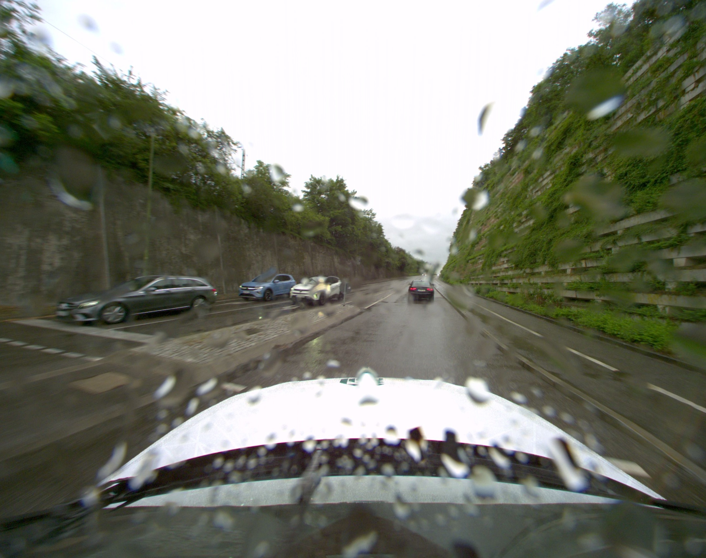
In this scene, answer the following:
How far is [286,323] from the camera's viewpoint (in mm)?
7703

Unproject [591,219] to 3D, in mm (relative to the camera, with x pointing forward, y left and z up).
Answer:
(10682, -9450, 2297)

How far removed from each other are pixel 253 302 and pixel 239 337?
8.59 metres

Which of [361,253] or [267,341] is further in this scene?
[361,253]

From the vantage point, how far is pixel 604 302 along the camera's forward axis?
8.73 m

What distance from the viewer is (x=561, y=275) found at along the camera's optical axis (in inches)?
446

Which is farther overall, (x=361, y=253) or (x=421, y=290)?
(x=361, y=253)

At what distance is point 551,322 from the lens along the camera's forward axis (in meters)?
9.03

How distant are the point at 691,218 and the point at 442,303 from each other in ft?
33.1

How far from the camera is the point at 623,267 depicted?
7.94 meters

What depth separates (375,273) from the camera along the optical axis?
52.6m

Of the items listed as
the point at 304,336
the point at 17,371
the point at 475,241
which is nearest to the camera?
the point at 17,371

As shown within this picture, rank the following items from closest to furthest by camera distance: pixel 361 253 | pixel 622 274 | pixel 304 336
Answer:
pixel 304 336 → pixel 622 274 → pixel 361 253

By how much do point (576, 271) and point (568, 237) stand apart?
1.63 meters

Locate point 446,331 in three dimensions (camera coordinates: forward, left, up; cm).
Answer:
(767, -257, -156)

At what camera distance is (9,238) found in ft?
31.5

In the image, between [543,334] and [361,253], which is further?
[361,253]

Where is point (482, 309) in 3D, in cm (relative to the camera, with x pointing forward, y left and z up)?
(1229, -579, -146)

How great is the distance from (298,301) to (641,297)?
43.6 feet

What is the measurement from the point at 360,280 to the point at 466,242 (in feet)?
60.9

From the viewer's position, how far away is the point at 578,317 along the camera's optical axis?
8.36 m

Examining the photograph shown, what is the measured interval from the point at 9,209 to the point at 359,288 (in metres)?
22.5

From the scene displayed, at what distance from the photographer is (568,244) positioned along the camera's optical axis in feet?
37.1
